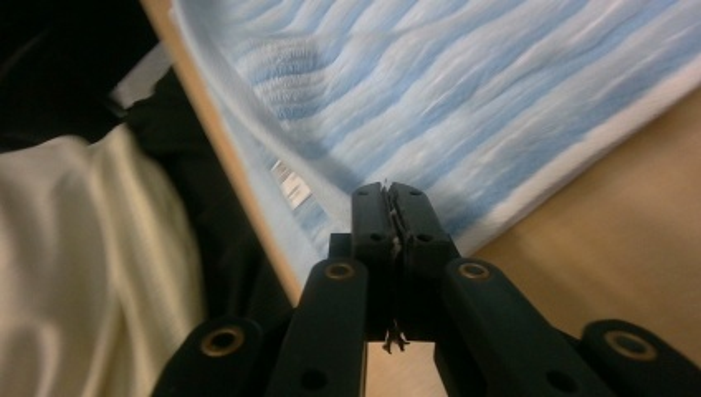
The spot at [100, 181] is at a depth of 22.6 centimetres.
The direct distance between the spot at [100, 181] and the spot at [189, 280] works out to 9.4 centimetres.
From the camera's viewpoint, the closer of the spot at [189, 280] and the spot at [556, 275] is the spot at [556, 275].
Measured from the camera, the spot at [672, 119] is 10.3 centimetres away.
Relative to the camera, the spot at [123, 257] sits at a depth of 20.4 centimetres.
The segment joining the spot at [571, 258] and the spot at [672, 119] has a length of 4.9 centimetres.
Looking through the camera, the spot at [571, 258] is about 10.5 centimetres away.
